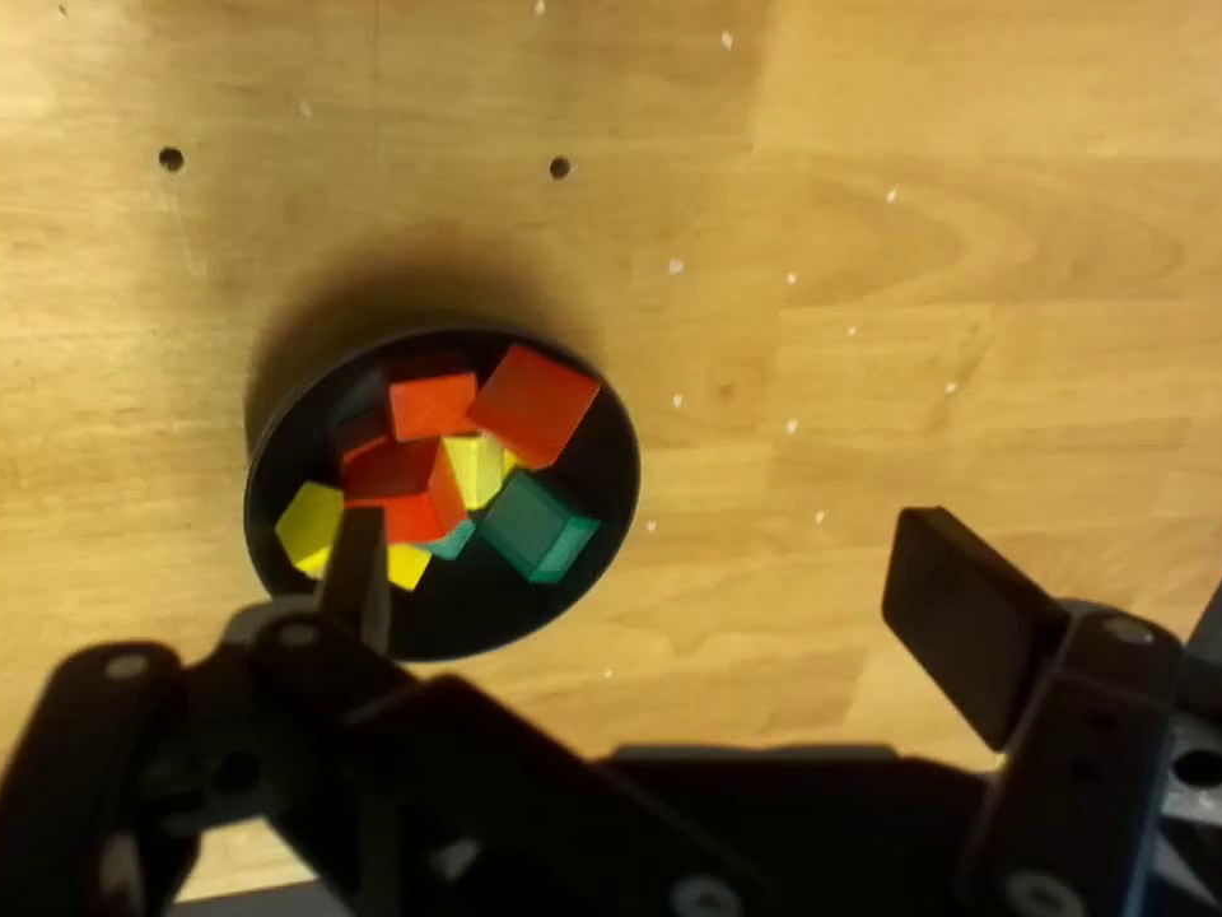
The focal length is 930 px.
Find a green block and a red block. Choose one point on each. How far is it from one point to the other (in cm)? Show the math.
Green block: pixel (535, 530), depth: about 43.0 cm
Red block: pixel (535, 396), depth: about 39.3 cm
Offset in the image plane: about 5.9 cm
Depth offset = 43.0 - 39.3 = 3.7 cm
Total distance = sqrt(offset in the image plane^2 + depth offset^2) = sqrt(5.9^2 + 3.7^2) = 7.0 cm
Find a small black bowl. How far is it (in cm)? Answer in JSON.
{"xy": [472, 609], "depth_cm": 45.6}
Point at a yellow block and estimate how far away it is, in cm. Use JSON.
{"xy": [472, 450], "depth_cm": 40.5}
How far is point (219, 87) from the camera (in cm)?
35.7
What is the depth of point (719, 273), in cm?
44.4
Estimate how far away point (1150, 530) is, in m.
0.605
